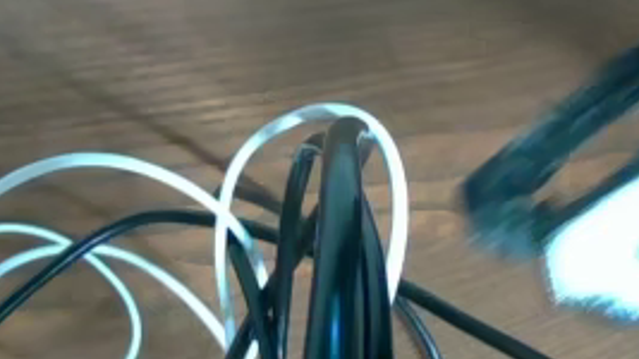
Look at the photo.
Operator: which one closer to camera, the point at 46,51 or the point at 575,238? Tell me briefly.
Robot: The point at 575,238, it seems.
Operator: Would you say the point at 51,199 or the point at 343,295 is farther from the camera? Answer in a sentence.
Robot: The farther one is the point at 51,199.
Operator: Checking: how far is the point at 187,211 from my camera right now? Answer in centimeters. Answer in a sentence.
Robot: It's 33.9 centimetres away.
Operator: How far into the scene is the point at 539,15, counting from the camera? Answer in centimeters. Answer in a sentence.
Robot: That's 46.6 centimetres.
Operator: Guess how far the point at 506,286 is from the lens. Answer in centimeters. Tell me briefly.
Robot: Close to 38.9 centimetres.
